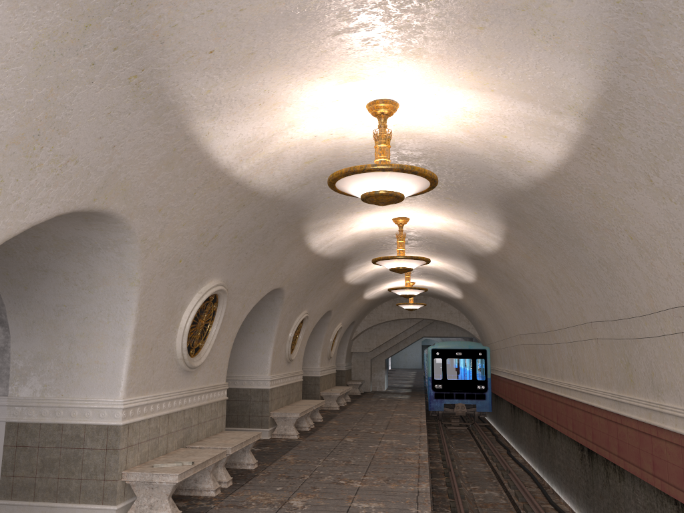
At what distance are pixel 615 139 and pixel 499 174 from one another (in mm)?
2205

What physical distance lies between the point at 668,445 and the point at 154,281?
5625 mm

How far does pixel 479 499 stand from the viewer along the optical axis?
1171cm

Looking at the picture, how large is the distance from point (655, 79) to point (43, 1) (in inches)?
139

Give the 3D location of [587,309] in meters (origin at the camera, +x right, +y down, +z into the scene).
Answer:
(3.40, 0.74, 8.21)

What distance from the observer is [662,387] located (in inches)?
246

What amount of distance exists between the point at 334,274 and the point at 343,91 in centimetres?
851

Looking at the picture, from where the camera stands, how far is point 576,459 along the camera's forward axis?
10250 mm

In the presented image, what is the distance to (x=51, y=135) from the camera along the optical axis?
379cm

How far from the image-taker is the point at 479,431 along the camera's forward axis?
787 inches

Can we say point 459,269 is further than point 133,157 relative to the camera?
Yes

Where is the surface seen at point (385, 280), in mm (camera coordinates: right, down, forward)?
(1339, 726, 18124)

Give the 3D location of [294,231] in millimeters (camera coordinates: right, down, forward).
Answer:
(-705, -375, 8870)

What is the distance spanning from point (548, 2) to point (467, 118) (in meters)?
2.06

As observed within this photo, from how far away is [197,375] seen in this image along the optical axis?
8089 mm

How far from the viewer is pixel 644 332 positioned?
6.45 metres

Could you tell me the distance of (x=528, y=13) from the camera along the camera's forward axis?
12.2ft

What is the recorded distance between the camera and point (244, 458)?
8.83 m

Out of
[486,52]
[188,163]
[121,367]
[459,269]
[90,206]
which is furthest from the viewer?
[459,269]

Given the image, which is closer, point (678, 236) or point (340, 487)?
point (678, 236)

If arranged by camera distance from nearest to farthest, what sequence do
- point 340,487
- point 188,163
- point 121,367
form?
point 188,163 → point 121,367 → point 340,487

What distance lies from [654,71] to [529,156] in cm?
228
